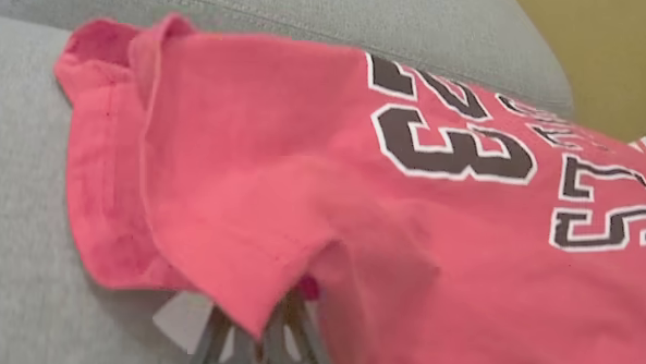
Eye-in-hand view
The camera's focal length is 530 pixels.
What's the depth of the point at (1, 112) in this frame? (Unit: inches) ~7.1 inches
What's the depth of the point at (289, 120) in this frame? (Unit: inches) ~8.2 inches
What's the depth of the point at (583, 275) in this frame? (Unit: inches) ~8.8 inches
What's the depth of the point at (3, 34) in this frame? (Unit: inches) ~8.6 inches
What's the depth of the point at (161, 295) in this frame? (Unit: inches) ~5.9 inches
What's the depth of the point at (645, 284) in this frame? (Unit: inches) ~9.2 inches
